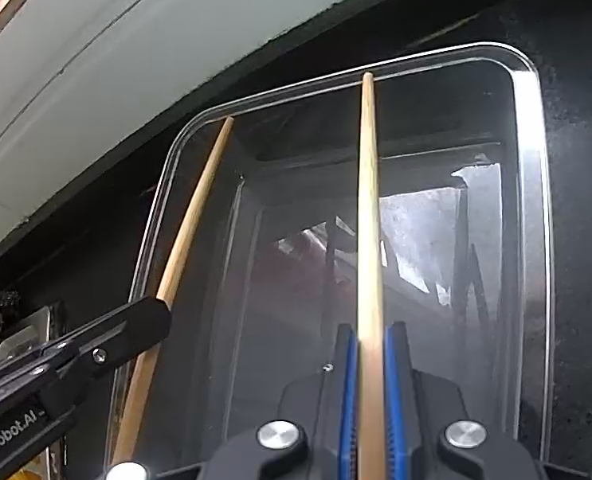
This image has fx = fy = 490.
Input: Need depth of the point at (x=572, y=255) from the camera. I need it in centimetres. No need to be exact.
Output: 17 centimeters.
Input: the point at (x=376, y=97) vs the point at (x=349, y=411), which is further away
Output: The point at (x=376, y=97).
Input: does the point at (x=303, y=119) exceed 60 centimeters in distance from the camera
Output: No.
